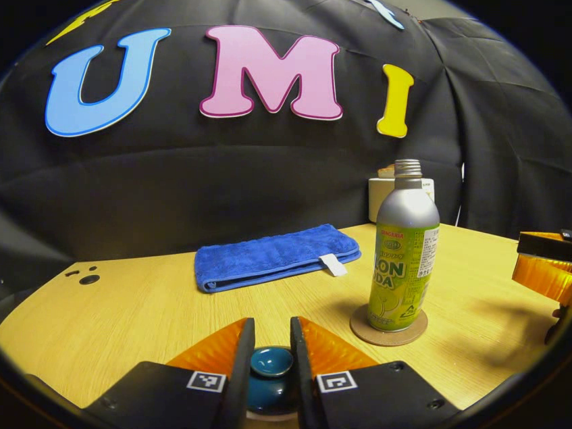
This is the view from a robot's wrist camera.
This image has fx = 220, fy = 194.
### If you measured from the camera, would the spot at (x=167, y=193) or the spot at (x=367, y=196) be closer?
spot at (x=167, y=193)

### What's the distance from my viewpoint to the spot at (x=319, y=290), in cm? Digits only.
30.8

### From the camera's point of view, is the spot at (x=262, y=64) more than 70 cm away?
nope

